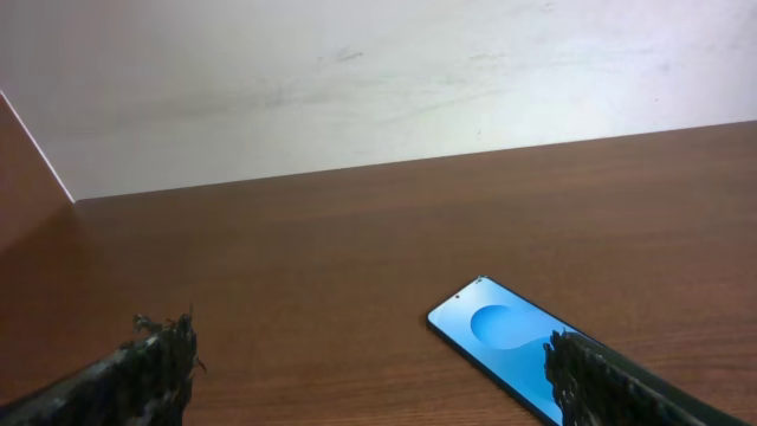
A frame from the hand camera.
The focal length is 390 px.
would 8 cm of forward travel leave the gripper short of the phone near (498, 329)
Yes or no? yes
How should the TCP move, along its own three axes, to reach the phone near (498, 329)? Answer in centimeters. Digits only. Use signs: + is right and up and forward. 9.5, -14.4, 16.2
